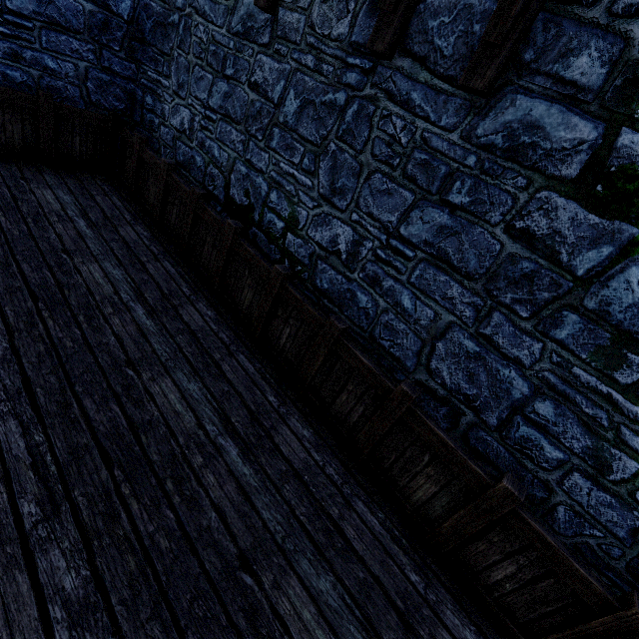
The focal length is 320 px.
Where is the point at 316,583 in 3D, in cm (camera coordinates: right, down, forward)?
(-3, 191, 232)

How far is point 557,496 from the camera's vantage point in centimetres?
249

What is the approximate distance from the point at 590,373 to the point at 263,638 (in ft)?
9.08

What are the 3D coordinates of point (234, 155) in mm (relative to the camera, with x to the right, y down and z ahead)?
(-1152, -2217, 4312)

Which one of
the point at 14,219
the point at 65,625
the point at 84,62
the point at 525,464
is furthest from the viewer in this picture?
the point at 84,62

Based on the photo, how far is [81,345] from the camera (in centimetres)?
302

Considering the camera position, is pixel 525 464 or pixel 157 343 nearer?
pixel 525 464

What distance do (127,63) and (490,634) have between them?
8478 mm

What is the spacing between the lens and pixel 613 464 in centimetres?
224

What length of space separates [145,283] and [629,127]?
4.70 meters

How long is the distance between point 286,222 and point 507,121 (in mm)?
2381

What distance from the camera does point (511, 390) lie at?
8.46ft

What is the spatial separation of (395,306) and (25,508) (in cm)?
310

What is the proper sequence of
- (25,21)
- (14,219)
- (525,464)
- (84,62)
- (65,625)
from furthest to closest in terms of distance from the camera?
1. (84,62)
2. (25,21)
3. (14,219)
4. (525,464)
5. (65,625)

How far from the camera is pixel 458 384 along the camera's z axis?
2846 mm

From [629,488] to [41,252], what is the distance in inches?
235

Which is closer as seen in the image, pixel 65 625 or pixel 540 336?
pixel 65 625

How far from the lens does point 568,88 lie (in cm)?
209

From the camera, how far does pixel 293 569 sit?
234cm

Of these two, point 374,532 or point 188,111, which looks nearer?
point 374,532

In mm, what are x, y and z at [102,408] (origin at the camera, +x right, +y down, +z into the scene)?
(-1797, 740, 2645)

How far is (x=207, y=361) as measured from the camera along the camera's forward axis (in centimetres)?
351

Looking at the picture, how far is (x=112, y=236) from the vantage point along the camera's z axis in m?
4.59
